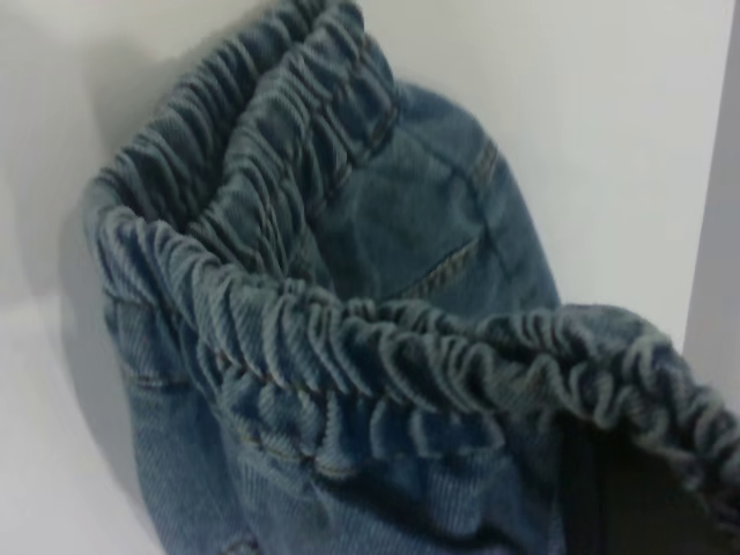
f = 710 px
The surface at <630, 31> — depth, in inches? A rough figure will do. 14
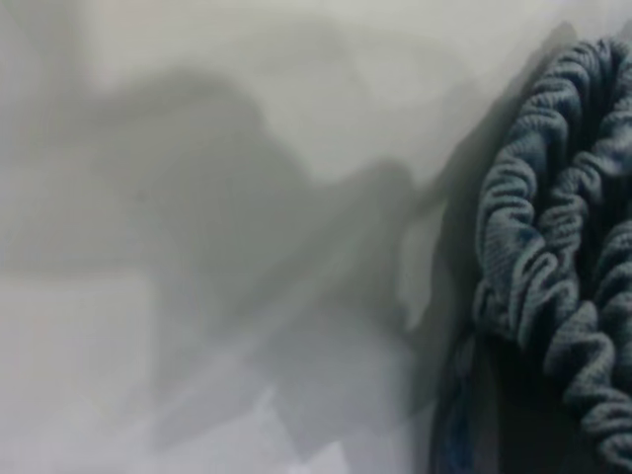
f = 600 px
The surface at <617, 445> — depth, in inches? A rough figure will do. 4
